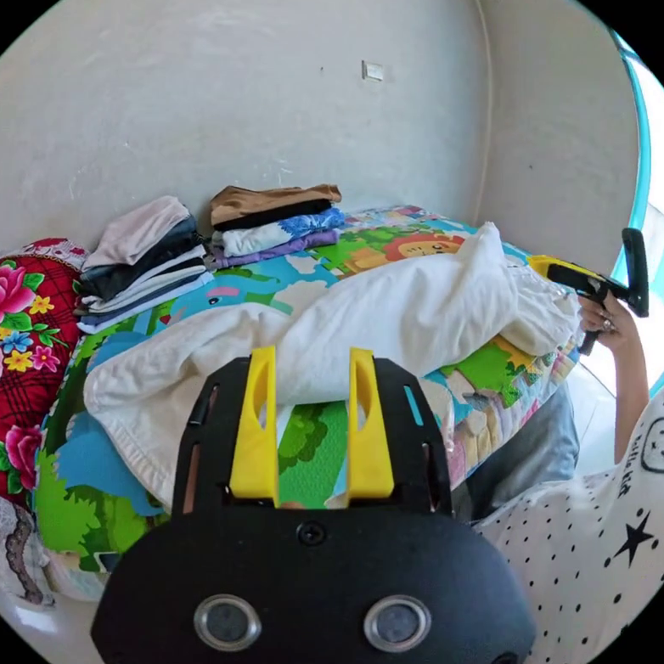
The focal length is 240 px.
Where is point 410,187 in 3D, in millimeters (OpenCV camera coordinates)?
(517, -939, 1359)

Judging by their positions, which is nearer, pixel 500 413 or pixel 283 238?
pixel 500 413

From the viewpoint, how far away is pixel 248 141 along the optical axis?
0.81 m

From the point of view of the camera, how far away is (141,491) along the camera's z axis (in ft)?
0.74

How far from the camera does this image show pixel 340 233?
3.137ft

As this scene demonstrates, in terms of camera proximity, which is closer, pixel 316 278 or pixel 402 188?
pixel 316 278

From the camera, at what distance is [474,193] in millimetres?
1661

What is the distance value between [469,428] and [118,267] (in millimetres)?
882

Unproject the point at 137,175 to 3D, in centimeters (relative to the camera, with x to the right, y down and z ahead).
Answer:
(-77.4, -65.4, 64.6)

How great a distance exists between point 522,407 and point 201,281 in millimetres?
869

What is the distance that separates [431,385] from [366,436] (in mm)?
328

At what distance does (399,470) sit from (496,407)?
1.309 feet

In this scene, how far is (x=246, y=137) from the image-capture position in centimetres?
80.1

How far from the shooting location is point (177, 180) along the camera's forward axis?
75.8cm

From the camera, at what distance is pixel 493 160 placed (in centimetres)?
145.7

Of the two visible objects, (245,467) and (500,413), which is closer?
(245,467)

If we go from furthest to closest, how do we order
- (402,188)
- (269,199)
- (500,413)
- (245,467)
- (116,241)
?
(402,188) > (269,199) > (116,241) > (500,413) > (245,467)

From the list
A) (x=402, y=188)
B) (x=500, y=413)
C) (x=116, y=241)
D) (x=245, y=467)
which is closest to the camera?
(x=245, y=467)

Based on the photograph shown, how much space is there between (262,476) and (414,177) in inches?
68.30

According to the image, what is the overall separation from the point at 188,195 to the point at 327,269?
729 mm

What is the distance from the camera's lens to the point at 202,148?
0.73 meters

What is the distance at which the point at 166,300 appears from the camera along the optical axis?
0.60 m

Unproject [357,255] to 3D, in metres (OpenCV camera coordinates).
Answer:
(0.085, -0.257, 0.779)
